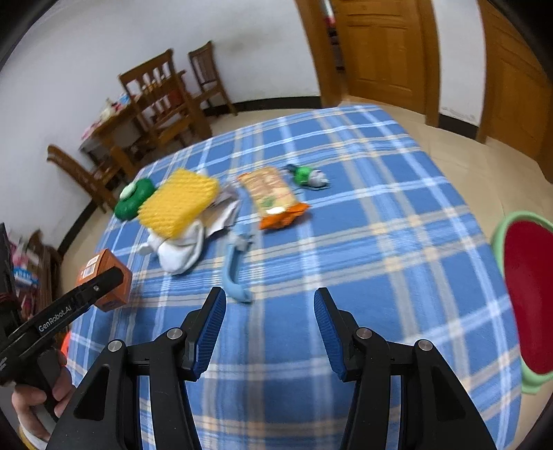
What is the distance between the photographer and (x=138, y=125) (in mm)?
1959

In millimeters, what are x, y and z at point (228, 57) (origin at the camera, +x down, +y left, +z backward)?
(-1712, 416, -1475)

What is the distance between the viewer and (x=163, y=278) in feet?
0.695

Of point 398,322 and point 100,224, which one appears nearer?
point 398,322

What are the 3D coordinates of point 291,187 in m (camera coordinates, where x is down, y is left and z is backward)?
(-0.055, -0.022, -0.235)

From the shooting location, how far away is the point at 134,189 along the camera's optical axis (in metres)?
0.311

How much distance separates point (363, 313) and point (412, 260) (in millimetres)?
61

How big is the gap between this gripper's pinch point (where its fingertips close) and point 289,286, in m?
0.041

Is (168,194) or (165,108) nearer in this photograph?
(168,194)

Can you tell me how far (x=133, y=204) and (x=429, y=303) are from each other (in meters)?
0.405

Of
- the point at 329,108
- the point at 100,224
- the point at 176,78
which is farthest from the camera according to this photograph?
the point at 100,224

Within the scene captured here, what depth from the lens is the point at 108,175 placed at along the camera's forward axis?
1.198m

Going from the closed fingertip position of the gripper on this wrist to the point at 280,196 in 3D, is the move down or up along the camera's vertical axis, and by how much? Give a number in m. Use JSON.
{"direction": "up", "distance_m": 0.074}

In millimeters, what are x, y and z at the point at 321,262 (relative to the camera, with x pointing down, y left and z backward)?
(21, -41, -172)

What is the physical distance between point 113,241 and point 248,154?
27.3 centimetres

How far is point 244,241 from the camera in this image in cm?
19.4

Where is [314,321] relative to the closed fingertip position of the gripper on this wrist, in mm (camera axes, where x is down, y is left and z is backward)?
(25, -30, -15)

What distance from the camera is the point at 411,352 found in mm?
64

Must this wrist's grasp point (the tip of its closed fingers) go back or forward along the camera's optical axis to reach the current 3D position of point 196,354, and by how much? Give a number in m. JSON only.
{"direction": "back", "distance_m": 0.062}

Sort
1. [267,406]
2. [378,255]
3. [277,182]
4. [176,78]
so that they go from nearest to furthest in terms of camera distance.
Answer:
1. [267,406]
2. [378,255]
3. [277,182]
4. [176,78]

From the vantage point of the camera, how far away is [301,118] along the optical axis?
345 mm

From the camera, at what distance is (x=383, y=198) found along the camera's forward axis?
190mm

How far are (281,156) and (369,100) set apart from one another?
1864mm

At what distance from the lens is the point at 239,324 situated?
0.524 feet

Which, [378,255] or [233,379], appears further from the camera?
[378,255]

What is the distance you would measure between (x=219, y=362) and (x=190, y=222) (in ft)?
0.429

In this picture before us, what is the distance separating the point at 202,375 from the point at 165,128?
147.2cm
